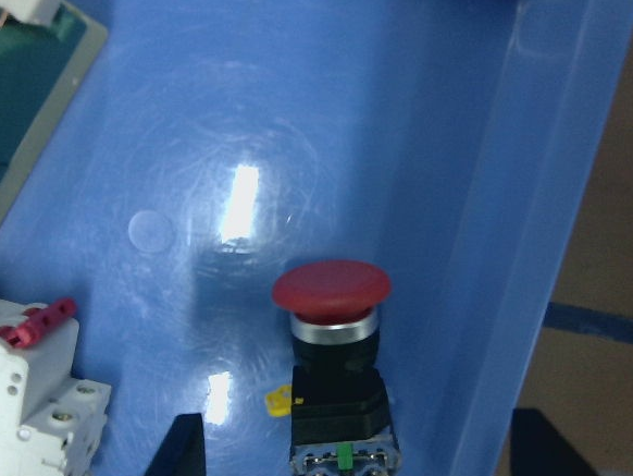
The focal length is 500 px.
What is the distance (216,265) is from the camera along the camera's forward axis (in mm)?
185

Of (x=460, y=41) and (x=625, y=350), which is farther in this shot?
(x=625, y=350)

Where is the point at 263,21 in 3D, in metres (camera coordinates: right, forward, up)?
(-0.018, 0.169, 0.072)

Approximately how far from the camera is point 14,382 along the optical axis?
0.156m

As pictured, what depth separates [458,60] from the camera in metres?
0.171

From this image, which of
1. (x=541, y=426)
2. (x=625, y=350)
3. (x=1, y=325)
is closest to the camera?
(x=541, y=426)

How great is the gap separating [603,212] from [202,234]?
145mm

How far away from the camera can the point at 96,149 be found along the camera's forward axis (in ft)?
0.580

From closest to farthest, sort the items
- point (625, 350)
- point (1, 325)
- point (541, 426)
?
1. point (541, 426)
2. point (1, 325)
3. point (625, 350)

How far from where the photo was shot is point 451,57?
6.72 inches

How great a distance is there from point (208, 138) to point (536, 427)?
0.442 feet

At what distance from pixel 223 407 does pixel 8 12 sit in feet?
0.483

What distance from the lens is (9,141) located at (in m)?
0.155

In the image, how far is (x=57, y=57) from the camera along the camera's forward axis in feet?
0.495

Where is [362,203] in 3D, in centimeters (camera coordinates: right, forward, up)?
(1.7, 18.0, 1.2)

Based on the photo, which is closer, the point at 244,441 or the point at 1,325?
the point at 1,325

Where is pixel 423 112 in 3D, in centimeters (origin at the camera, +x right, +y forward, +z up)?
(3.7, 17.4, 4.3)

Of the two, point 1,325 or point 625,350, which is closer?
point 1,325

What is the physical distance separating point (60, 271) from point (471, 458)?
159 millimetres

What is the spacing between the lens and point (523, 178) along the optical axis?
0.516ft

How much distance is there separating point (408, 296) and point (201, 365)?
0.082 m

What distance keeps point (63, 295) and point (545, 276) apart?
16.7 cm

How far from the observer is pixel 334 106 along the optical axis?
0.573 ft
